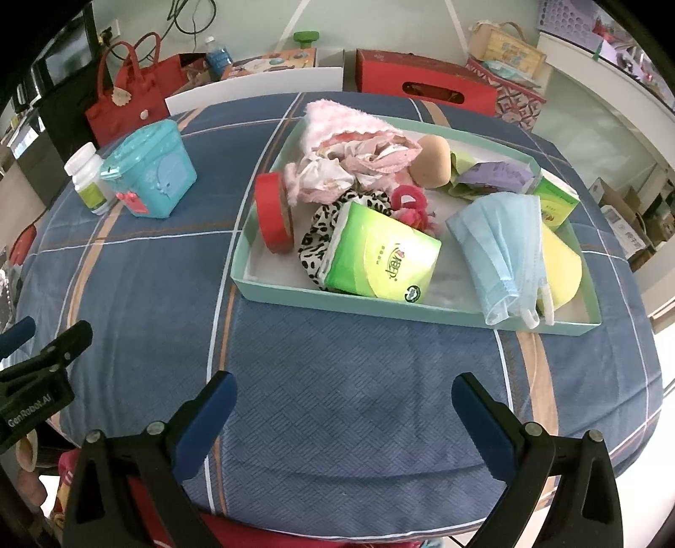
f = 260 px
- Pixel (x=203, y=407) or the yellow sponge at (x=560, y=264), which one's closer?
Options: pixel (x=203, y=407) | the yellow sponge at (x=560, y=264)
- pixel (x=203, y=407)
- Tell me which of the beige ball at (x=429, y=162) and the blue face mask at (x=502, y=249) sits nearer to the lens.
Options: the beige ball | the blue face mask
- the blue face mask
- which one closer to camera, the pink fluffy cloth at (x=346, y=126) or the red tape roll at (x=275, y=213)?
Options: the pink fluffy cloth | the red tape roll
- the red tape roll
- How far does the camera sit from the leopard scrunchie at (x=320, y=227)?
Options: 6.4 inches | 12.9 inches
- 6.4 inches
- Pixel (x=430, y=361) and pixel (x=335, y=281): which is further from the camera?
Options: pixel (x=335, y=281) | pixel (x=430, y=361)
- pixel (x=430, y=361)
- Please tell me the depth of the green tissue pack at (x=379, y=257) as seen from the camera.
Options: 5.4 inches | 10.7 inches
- 5.4 inches
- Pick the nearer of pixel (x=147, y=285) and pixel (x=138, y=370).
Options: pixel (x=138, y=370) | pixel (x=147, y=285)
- pixel (x=138, y=370)
